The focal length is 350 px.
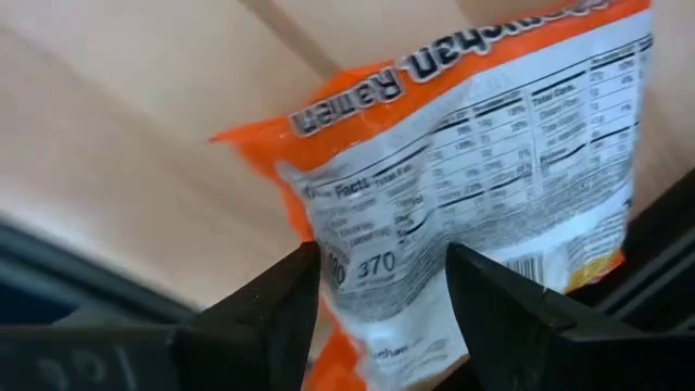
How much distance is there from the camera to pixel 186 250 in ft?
0.469

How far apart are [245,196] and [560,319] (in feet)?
0.364

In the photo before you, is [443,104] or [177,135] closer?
[443,104]

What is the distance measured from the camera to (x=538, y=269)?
11.7 centimetres

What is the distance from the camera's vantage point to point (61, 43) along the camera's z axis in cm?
10.3

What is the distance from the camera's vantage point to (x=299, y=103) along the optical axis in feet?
0.402

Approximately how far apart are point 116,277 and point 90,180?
4.4 centimetres

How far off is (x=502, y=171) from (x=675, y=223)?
0.399ft

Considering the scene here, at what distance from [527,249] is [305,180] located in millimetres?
75

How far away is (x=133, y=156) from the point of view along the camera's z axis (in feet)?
0.400

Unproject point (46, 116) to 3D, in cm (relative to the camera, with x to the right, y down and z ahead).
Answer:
(-10.0, -2.7, 11.2)

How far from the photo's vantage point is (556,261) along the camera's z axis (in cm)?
11.8

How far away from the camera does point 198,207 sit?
13.5 cm

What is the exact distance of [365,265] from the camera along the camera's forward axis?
0.334 feet

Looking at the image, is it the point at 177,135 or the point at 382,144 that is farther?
the point at 177,135

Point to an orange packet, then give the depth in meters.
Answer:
[467, 163], 0.099 meters

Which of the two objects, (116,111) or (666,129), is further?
(666,129)

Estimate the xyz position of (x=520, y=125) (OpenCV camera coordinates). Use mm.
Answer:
(46, -21, 97)
